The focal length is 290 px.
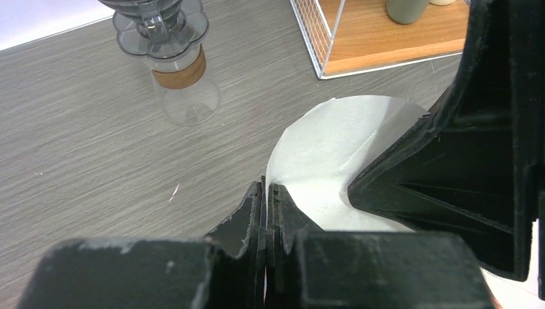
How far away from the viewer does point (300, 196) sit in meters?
0.158

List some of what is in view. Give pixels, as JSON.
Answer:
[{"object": "clear carafe", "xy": [186, 94]}]

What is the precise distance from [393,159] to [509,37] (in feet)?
0.203

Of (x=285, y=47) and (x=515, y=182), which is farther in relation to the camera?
(x=285, y=47)

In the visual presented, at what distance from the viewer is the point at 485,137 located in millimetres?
88

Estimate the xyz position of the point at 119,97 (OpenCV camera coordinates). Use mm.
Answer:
(-222, -82, 419)

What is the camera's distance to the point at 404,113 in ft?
0.441

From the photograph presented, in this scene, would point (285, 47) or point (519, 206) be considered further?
point (285, 47)

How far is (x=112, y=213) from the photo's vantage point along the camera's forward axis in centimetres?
35.6

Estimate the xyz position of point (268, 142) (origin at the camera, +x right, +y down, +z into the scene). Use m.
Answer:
(-0.006, -0.016, 0.398)

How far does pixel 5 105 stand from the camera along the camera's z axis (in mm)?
409

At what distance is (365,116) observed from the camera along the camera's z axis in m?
0.135

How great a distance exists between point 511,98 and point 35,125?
1.672ft

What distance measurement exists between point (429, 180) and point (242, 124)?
0.315 meters

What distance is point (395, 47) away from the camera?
17.85 inches

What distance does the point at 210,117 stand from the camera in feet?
1.344

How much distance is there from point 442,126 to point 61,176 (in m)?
0.434

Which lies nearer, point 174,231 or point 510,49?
point 510,49
